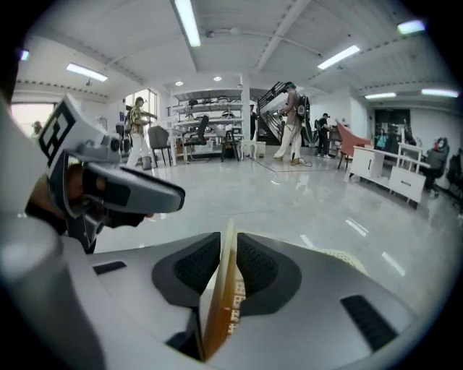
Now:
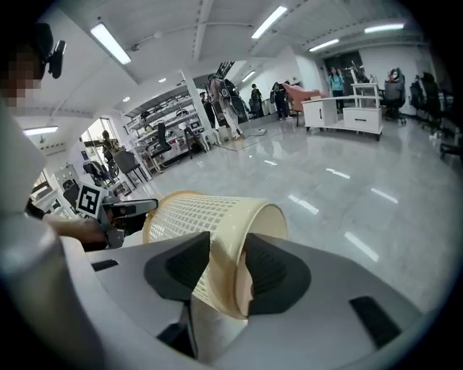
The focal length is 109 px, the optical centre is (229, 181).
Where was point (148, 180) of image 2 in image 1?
[172, 165]
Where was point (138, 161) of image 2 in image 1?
[170, 143]
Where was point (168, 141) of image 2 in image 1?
[205, 136]
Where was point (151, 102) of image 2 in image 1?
[203, 94]
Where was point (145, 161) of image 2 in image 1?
[176, 146]
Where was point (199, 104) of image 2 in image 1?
[246, 113]
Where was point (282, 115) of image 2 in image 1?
[321, 152]
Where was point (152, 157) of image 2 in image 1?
[184, 144]
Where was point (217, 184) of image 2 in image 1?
[255, 203]
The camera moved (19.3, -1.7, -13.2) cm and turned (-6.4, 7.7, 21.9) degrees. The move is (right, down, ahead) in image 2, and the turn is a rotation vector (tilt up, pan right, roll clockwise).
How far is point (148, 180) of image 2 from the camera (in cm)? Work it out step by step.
In image 1: (172, 165)
Lens distortion: too large to triangulate
Depth by eye ≈ 211.0 cm
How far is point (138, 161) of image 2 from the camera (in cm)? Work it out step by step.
In image 1: (170, 143)
Lens distortion: too large to triangulate
Depth by eye ≈ 180.9 cm
